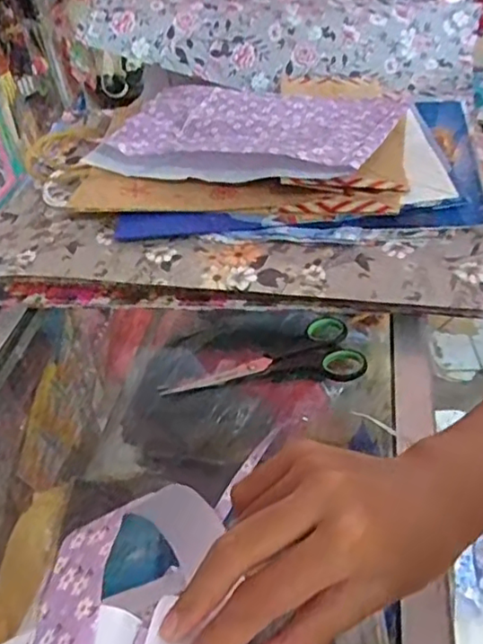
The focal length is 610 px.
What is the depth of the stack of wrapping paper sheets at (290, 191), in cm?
66.0
